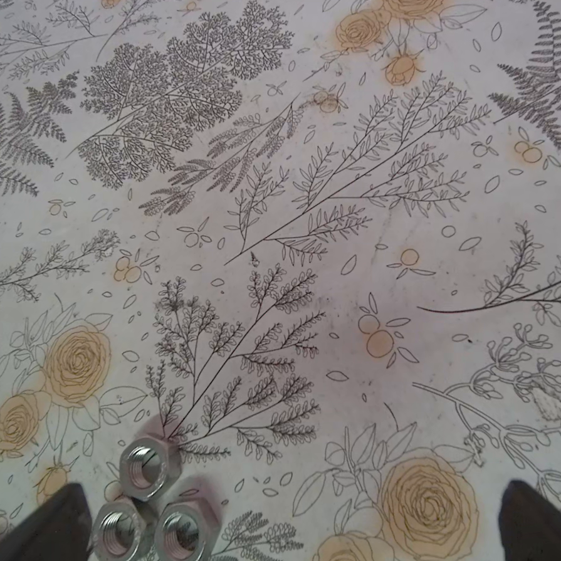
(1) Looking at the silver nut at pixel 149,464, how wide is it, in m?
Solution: about 0.027 meters
